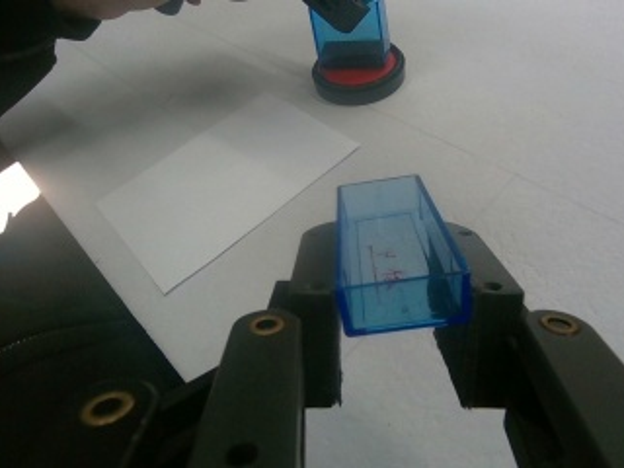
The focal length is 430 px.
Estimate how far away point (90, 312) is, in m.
0.23
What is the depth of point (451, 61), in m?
0.32
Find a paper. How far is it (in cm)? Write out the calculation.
Position in the image: (203, 197)
Opposite edges: (130, 248), (311, 118)
Span in the image = √((311 - 130)² + (248 - 118)²) = 223 px
Actual span ≈ 14.6 cm
Distance = focal length × actual span / span in the image = 430 × 14.6 / 223 = 28.2 cm
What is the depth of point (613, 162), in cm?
23.8
